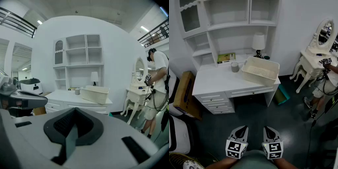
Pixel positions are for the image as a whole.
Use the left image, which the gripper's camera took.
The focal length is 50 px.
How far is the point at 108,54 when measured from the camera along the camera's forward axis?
991 millimetres

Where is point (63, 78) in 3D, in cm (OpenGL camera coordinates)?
(-51.1, 15.1, -114.4)

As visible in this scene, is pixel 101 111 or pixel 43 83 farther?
pixel 43 83

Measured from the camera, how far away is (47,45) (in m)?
1.013

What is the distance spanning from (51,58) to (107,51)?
1.409 meters

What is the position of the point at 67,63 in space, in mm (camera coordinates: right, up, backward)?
(-338, 416, -910)

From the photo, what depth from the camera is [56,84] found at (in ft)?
3.258

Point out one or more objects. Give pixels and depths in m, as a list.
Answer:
- cup (77, 91): 0.809 m

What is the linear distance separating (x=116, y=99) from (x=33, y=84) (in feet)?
6.763

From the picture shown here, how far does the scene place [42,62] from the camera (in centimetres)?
112.2

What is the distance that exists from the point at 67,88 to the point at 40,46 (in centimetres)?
175.5

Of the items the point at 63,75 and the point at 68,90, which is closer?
the point at 68,90

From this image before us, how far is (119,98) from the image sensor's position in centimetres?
117.0

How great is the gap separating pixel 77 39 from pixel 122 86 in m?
1.530

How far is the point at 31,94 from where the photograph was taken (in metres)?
0.107

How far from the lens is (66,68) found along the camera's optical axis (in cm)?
88.3

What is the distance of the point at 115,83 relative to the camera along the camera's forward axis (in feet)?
3.628

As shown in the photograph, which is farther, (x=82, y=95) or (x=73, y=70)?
(x=73, y=70)
